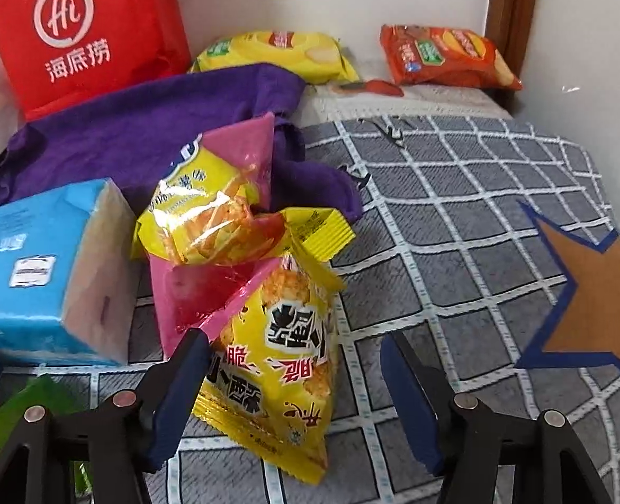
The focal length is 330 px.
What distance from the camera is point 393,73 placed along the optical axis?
34.7 centimetres

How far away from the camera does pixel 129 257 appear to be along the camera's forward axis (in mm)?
155

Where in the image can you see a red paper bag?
[81, 8]

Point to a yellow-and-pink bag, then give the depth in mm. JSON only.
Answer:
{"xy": [208, 208], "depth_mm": 114}

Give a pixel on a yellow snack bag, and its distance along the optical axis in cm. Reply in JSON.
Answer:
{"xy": [281, 367], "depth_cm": 10.0}

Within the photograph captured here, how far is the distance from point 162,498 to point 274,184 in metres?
0.163

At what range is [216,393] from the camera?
112 mm

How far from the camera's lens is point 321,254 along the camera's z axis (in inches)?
5.33

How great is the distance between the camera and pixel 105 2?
20.7 cm

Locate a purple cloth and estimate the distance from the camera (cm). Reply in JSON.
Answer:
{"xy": [160, 129], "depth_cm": 27.3}

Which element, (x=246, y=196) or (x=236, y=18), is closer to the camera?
(x=246, y=196)

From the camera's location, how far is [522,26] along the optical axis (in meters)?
0.321

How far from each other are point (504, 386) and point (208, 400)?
0.129 meters

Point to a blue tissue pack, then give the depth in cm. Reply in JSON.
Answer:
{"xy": [23, 272], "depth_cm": 10.0}

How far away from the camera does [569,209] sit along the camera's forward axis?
0.655ft

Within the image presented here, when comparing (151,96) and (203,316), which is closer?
(203,316)

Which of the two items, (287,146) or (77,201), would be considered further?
(287,146)

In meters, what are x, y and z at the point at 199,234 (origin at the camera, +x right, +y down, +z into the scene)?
(-0.040, -0.006, 0.115)

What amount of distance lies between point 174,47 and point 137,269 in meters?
0.273

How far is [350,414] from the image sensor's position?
123 mm

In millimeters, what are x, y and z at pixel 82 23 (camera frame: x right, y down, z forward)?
(-237, -244, 217)
